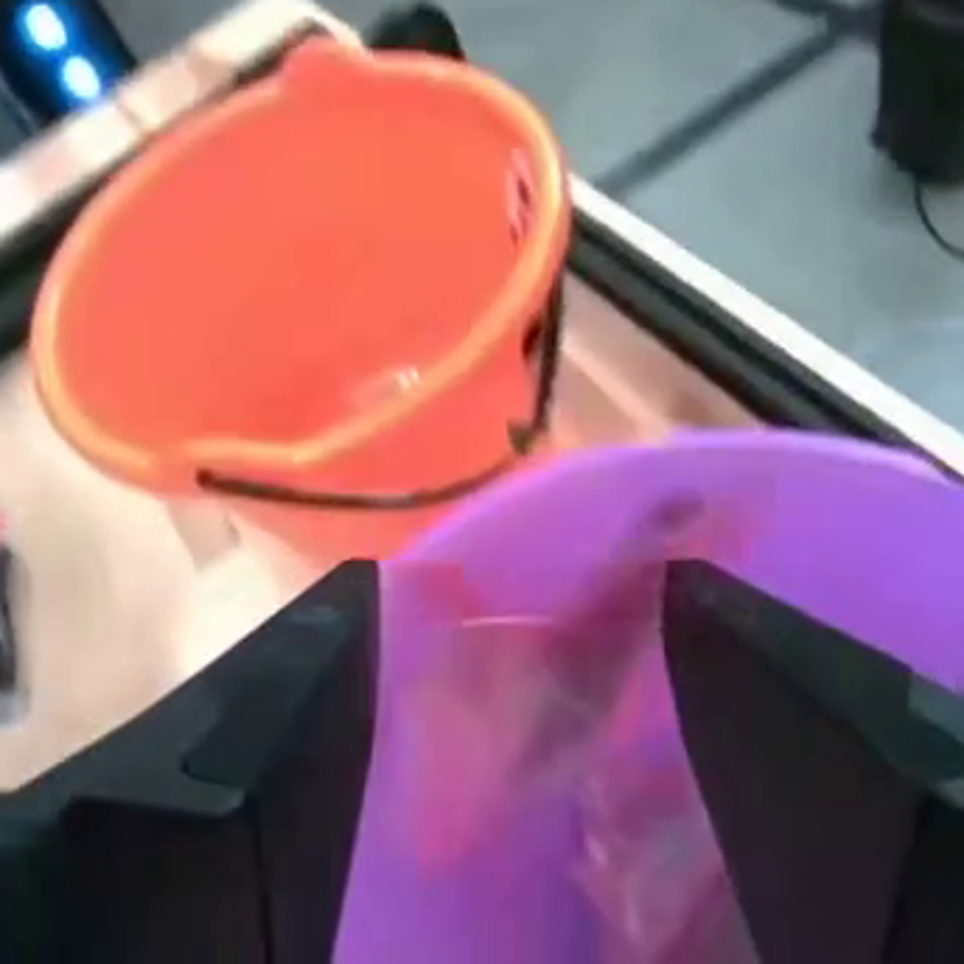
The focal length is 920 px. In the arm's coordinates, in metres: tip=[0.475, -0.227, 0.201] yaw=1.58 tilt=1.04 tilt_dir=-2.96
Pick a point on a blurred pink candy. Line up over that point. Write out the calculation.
Blurred pink candy: at (536, 699)
Going straight down, the gripper lands at: (692, 913)
Offset right in the picture ≈ -0.030 m
Offset up in the picture ≈ 0.046 m
Picture right, in the arm's axes = (cos(yaw), sin(yaw)) = (cos(1.58), sin(1.58)) = (-0.009, 1.000)
Picture up, in the arm's axes = (-sin(yaw), cos(yaw)) = (-1.000, -0.009)
Move = offset right · picture right + offset up · picture up = -0.030 · (-0.009, 1.000) + 0.046 · (-1.000, -0.009) = (-0.046, -0.030) m
New position = tip + move = (0.475, -0.227) + (-0.046, -0.030) = (0.429, -0.257) m
Distance to move = √((-0.046)² + (-0.030)²) = 0.055 m
Lined up to begin with (within 0.02 m)? 0.055 ≥ 0.02, so no
